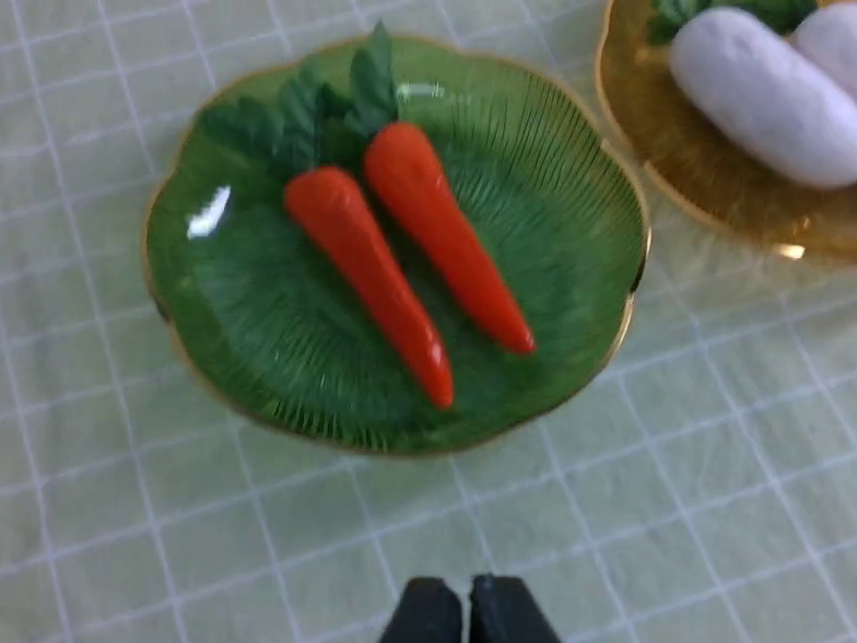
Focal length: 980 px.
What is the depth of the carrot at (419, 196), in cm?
52.8
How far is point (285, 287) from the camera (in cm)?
52.0
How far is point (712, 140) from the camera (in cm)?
55.8
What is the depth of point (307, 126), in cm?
51.7
